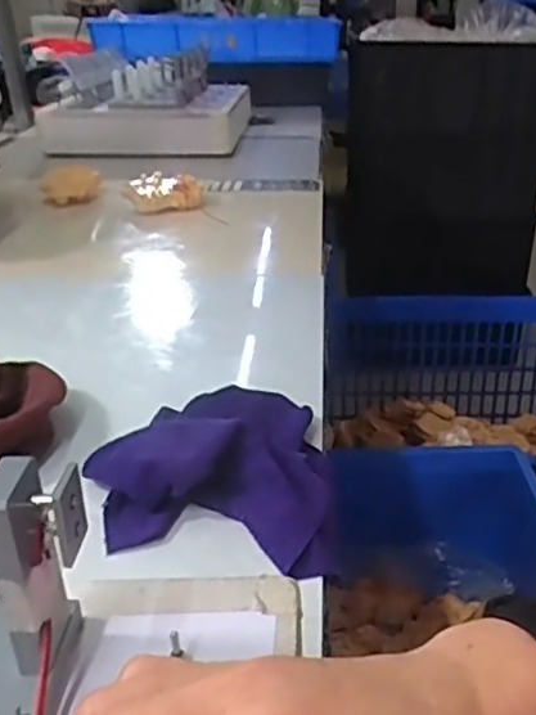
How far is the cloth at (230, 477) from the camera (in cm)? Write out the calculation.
Edge pixels: (82, 472), (330, 474)
Real size ≈ 15.7 cm
Size in pixels = √((330 - 82)² + (474 - 472)²) = 248 px
Focal length ≈ 750 px
Distance = focal length · real size / size in pixels = 750 · 15.7 / 248 = 47.5 cm
